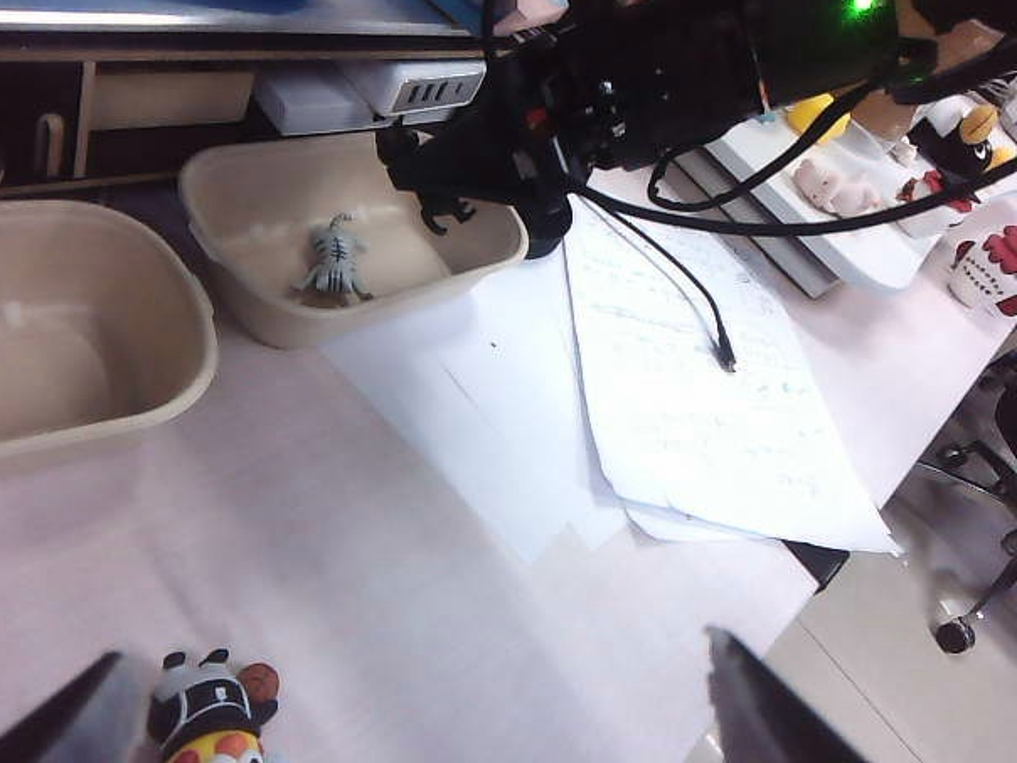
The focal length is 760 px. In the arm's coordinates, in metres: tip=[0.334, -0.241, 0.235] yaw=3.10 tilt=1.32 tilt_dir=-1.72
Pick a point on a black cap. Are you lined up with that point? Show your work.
Black cap: pixel (211, 709)
Where the gripper would land if lowered vertically: below the picture
Error right in the picture ≈ -0.010 m
Error up in the picture ≈ 0.053 m
Picture right, in the arm's axes = (cos(yaw), sin(yaw)) = (cos(3.10), sin(3.10)) = (-0.999, 0.042)
Picture up, in the arm's axes = (-sin(yaw), cos(yaw)) = (-0.042, -0.999)
Move = error right × picture right + error up × picture up = -0.010 × (-0.999, 0.042) + 0.053 × (-0.042, -0.999) = (0.008, -0.053) m
Target = tip + move = (0.334, -0.241) + (0.008, -0.053) = (0.342, -0.294) m
Length of the move = √(0.008² + (-0.053)²) = 0.054 m
Lined up (within 0.02 m)? 0.054 ≥ 0.02, so no
